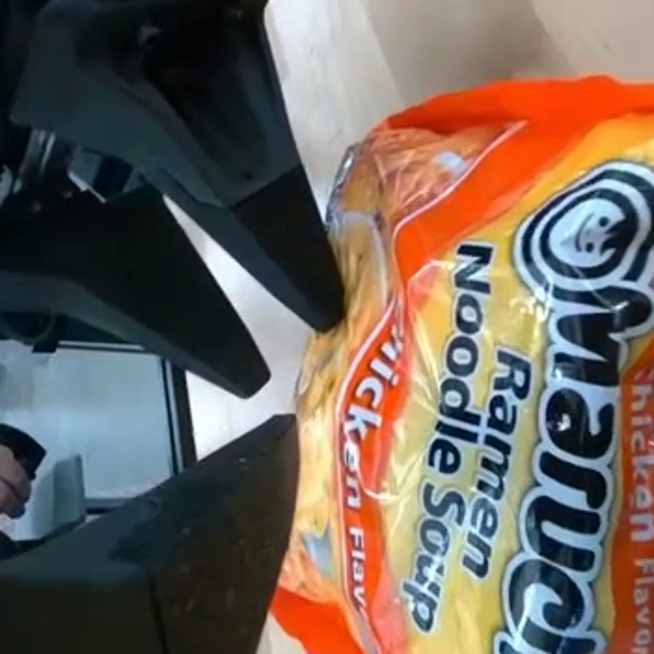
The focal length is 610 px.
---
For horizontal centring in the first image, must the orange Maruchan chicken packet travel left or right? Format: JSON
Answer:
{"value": "left"}
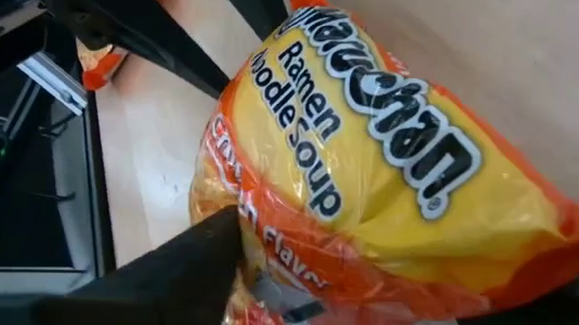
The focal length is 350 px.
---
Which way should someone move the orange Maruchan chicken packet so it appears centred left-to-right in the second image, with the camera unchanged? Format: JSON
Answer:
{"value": "left"}
